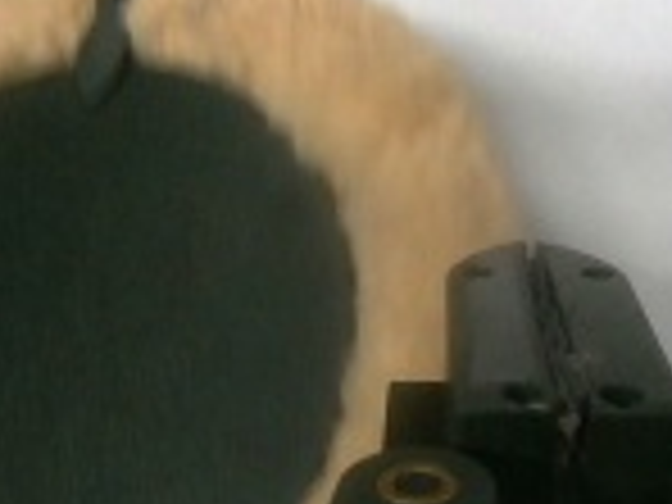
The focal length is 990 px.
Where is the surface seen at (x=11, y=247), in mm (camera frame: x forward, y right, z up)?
(150, -47, 1)

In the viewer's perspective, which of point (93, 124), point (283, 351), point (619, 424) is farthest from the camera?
point (93, 124)

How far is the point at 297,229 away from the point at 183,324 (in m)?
0.019

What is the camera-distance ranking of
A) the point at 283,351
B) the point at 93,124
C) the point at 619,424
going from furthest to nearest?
the point at 93,124 > the point at 283,351 > the point at 619,424

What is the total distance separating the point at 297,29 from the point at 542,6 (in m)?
0.039

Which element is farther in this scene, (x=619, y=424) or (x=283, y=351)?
(x=283, y=351)

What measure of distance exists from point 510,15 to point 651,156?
3.4cm

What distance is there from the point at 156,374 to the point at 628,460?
0.237 feet

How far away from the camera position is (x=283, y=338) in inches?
4.90

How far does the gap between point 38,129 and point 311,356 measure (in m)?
0.066

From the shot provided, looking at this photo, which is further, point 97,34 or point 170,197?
point 97,34

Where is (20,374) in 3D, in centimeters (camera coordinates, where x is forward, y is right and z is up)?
(13.8, -4.2, -1.7)

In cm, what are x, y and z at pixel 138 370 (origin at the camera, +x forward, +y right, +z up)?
(13.1, -2.5, -1.5)

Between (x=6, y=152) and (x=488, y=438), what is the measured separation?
110mm

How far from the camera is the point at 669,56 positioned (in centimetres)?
14.3

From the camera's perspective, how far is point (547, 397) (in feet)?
0.249

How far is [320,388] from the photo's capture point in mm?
119

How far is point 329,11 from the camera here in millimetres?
150

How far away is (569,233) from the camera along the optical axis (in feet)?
0.447

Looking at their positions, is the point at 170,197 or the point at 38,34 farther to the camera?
the point at 38,34

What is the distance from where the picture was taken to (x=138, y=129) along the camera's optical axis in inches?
5.98

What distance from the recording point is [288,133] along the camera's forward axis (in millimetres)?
140

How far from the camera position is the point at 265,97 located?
146 mm
